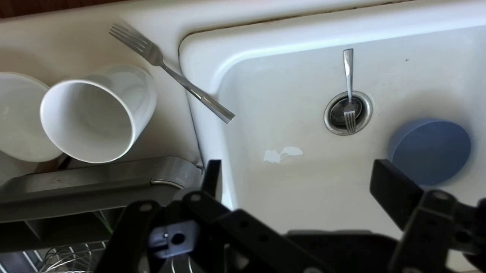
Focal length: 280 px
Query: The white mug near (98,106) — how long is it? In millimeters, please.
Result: I make the white mug near (98,106) about 137 millimeters.
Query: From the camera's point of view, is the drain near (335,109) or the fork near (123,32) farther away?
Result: The drain, by depth.
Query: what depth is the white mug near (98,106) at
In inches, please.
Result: 15.1 inches from the camera.
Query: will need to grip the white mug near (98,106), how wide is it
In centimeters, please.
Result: Best guess: 9.4 centimeters.
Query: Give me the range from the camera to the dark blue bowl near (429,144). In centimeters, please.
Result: Depth: 64.8 centimeters.
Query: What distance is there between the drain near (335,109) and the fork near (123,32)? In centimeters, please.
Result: My estimate is 47.8 centimeters.
